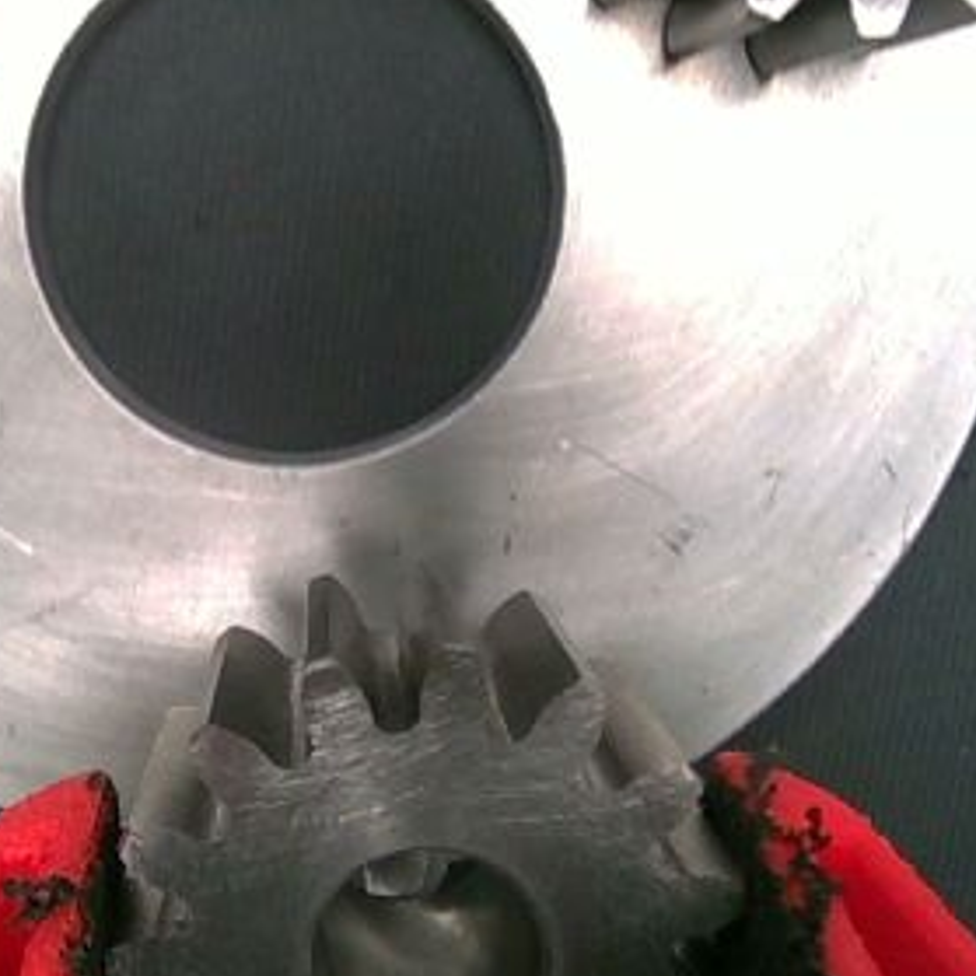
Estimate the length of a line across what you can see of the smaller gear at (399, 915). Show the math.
True span ≈ 3.5 cm
Edge pixels: (133, 891), (687, 941)
Span in the image = sqrt((687 - 133)^2 + (941 - 891)^2) = 556 px
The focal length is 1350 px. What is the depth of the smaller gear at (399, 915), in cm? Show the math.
Depth = focal length * true span / span in the image = 1350 * 3.5 / 556 = 8.5 cm
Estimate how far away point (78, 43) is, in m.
0.126
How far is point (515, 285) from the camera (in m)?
0.132
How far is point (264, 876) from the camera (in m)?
0.085
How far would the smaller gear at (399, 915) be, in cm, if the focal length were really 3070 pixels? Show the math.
Depth = focal length * true span / span in the image = 3070 * 3.5 / 556 = 19.3 cm
